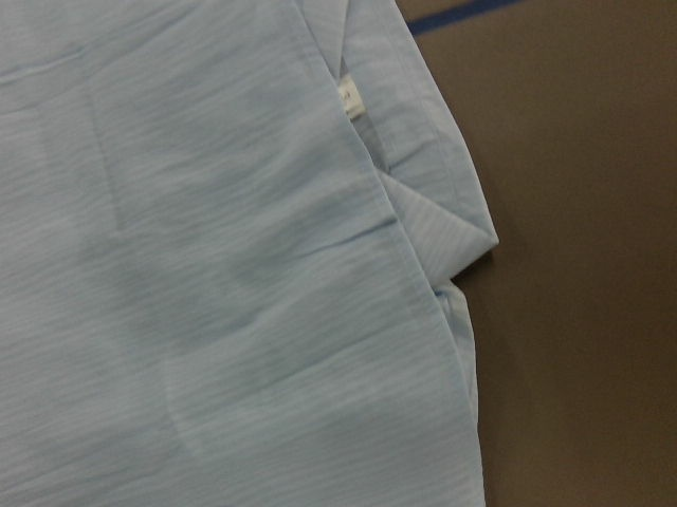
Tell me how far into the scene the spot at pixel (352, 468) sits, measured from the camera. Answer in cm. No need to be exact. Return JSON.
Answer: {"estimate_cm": 26}
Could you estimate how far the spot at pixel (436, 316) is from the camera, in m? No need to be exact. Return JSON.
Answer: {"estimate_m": 0.26}
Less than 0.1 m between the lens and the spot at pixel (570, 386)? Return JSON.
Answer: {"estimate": false}
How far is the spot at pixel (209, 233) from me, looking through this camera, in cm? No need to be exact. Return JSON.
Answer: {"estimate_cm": 28}
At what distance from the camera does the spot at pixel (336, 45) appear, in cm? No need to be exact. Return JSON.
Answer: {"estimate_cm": 28}
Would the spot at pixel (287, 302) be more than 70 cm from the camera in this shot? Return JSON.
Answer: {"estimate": false}
